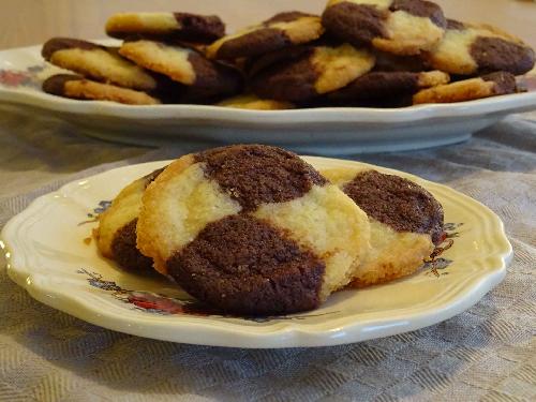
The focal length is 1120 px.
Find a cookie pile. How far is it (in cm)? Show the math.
Pixel: (269, 228)
Edges: (99, 225), (440, 232)
Size in pixels = √((440 - 99)² + (232 - 225)²) = 341 px
Real size ≈ 10.5 cm
Distance = focal length · real size / size in pixels = 1120 · 10.5 / 341 = 34.5 cm
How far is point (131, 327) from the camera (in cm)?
30.5
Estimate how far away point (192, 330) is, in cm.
30.2
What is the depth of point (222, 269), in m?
0.331
